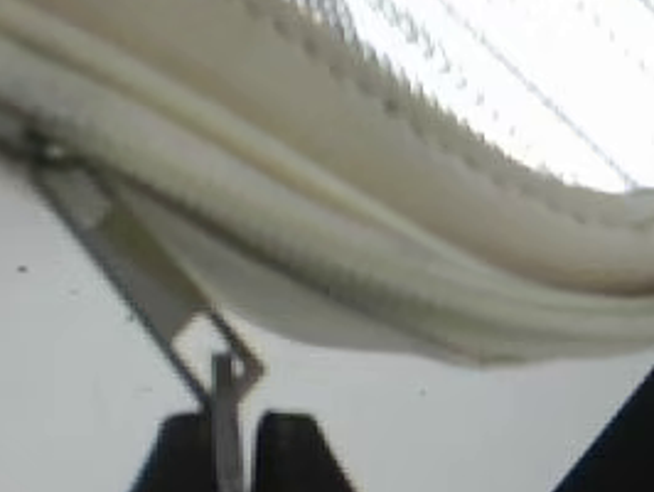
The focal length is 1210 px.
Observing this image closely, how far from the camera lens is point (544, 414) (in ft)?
1.020

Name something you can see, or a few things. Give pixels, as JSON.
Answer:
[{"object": "silver slider", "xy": [156, 296]}, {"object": "zipper track", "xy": [360, 281]}]

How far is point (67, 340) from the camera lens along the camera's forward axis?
262 mm

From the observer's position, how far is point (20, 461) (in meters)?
0.263

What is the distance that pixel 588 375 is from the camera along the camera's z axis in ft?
1.029

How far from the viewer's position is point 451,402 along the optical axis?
30.1cm
